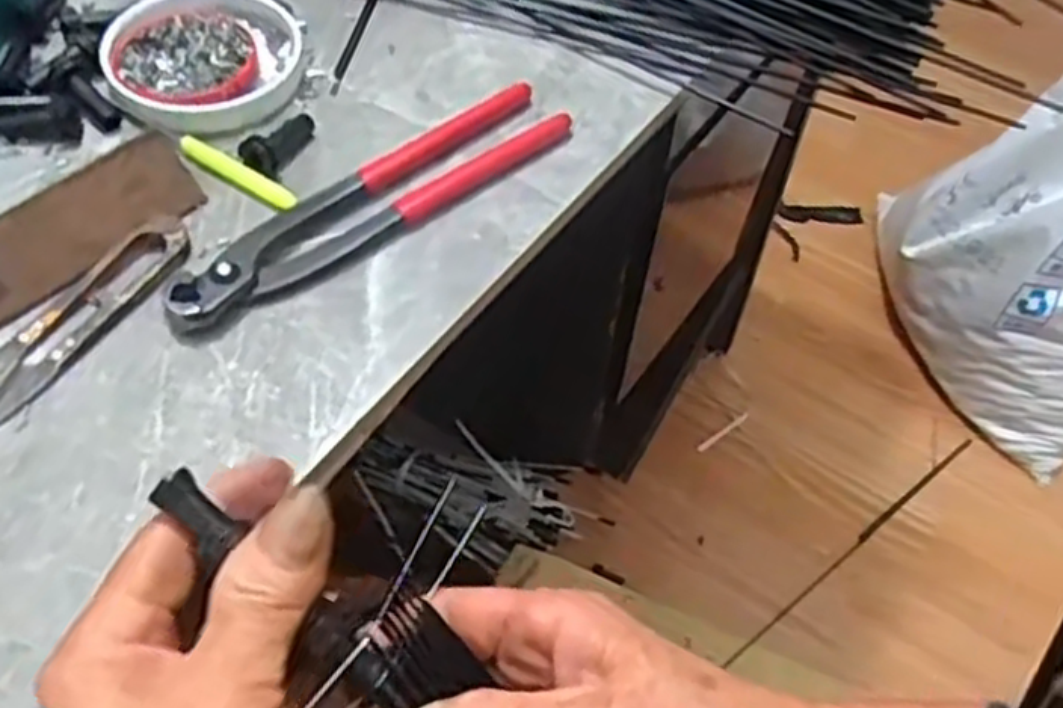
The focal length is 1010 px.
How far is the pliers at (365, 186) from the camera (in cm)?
43.3
